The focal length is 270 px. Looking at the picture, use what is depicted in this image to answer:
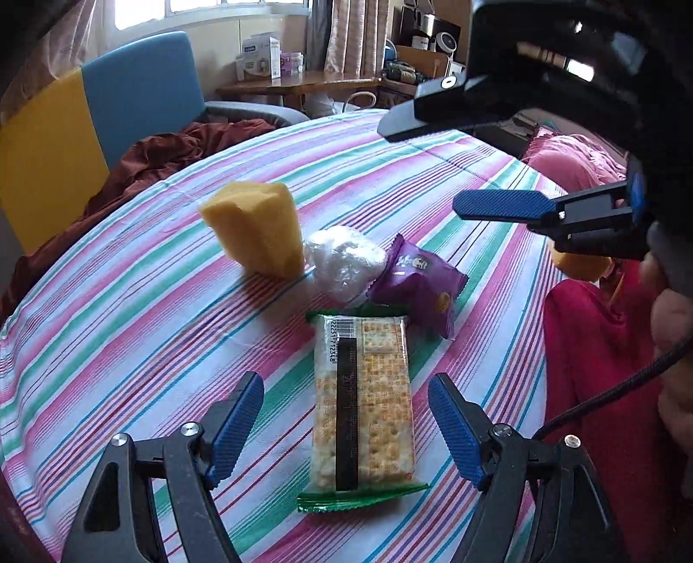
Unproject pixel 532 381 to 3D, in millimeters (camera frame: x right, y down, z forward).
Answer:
(136, 56, 152)

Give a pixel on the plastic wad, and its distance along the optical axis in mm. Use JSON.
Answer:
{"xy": [344, 262], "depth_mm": 162}

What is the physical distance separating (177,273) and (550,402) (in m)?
0.308

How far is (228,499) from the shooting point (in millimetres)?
104

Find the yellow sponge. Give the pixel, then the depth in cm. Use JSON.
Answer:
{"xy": [258, 228], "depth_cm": 14.5}

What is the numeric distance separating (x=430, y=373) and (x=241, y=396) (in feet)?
0.368

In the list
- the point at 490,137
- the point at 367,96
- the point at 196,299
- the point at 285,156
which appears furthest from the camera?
the point at 490,137

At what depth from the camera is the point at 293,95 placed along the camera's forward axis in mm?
655

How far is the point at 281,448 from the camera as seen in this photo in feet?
0.412

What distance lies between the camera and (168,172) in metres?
0.359

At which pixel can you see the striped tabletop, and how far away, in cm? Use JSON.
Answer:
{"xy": [130, 303], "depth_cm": 16.8}

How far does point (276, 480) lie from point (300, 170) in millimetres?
312

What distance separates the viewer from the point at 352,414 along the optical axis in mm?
120

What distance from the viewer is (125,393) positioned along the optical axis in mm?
128

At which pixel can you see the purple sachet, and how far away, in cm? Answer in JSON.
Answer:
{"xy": [422, 282], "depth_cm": 16.0}

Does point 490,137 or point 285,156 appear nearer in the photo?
point 285,156

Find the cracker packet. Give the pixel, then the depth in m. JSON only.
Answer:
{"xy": [363, 403], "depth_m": 0.123}

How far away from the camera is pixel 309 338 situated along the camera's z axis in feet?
0.545

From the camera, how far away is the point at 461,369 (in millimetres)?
158

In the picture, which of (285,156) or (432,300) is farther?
(285,156)

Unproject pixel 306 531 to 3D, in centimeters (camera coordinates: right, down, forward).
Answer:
(-2.0, 11.6, 9.8)

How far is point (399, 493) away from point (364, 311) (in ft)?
0.363
